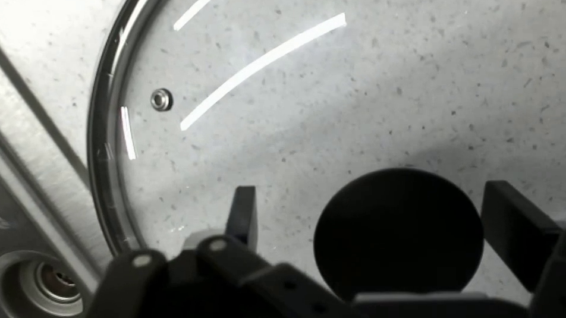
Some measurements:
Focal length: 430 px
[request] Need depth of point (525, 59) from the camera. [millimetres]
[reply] ~188mm.
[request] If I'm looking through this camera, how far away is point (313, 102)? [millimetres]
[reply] ~204mm.
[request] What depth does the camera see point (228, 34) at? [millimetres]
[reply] ~197mm.
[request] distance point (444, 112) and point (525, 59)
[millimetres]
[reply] ~40mm.
